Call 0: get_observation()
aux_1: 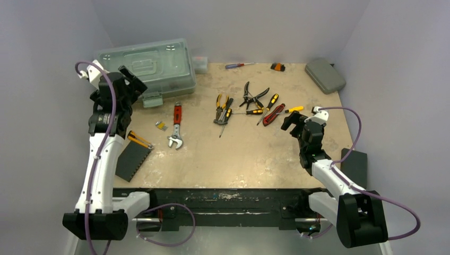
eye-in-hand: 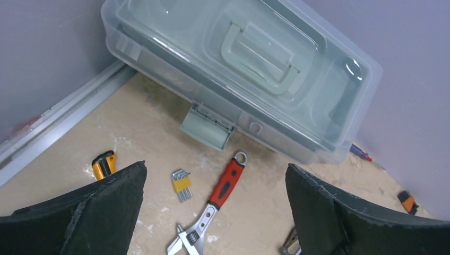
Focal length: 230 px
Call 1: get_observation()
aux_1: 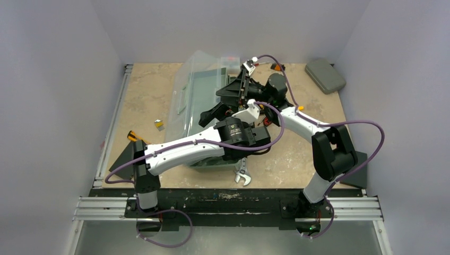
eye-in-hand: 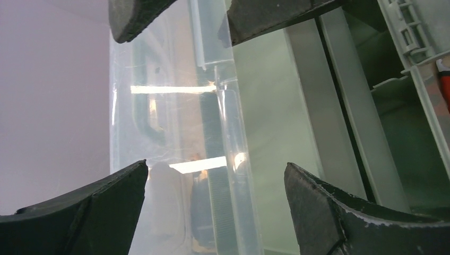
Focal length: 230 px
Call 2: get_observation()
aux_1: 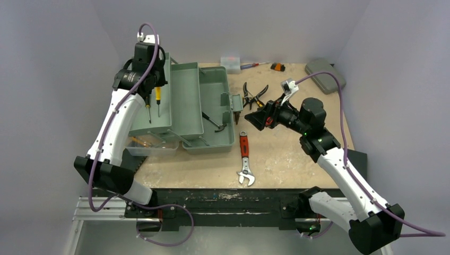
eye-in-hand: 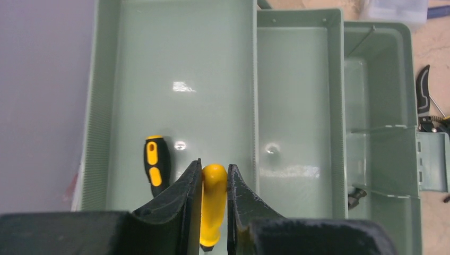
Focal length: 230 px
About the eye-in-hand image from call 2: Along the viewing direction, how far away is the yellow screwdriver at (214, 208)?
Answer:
about 6.0 inches
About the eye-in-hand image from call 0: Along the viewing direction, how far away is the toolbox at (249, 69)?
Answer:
about 12.2 inches
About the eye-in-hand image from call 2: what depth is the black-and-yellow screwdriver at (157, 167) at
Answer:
about 8.7 inches
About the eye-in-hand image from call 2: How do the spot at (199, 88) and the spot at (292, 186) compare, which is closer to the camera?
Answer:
the spot at (199, 88)
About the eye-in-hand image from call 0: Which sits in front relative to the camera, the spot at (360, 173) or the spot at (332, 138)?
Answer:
the spot at (332, 138)
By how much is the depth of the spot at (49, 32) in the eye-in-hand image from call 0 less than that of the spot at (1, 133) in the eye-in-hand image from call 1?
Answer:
6.9 inches
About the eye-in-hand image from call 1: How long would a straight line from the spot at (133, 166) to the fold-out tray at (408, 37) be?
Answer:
about 9.0 inches
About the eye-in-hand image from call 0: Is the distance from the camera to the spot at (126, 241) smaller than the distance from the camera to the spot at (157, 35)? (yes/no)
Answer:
yes
